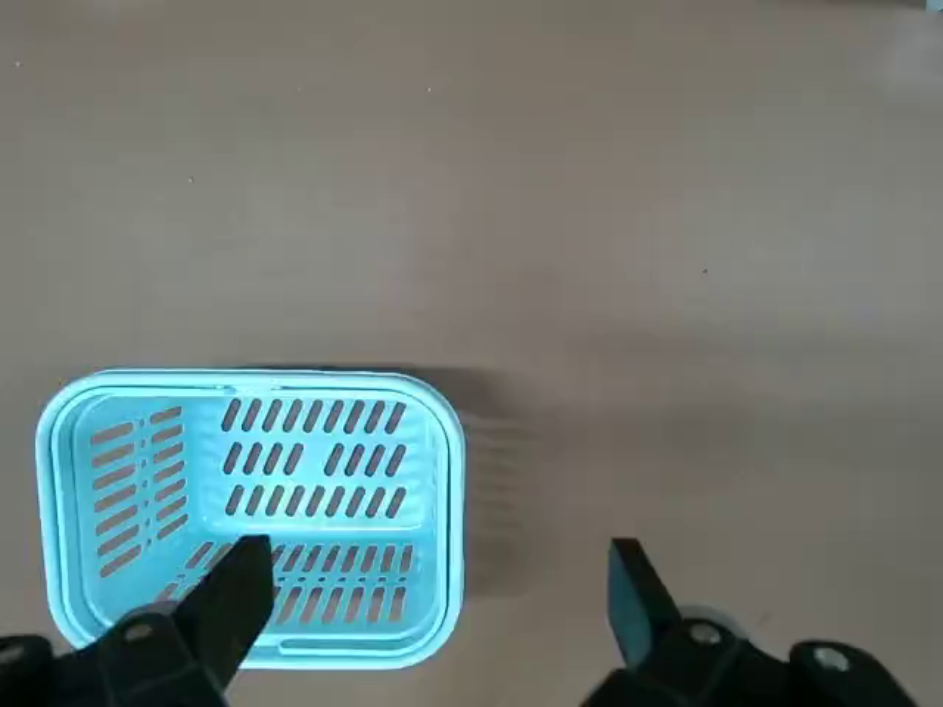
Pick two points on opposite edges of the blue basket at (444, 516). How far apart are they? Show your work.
True span ≈ 32.4 cm
Opposite edges: (40, 519), (463, 519)
Span in the image = 463 - 40 = 423 px
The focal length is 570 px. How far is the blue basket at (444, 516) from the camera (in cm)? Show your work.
Depth = focal length * true span / span in the image = 570 * 32.4 / 423 = 43.7 cm
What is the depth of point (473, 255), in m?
0.586
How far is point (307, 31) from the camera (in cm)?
55.8
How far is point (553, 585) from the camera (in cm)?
63.0
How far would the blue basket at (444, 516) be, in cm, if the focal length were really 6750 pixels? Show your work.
Depth = focal length * true span / span in the image = 6750 * 32.4 / 423 = 517.0 cm
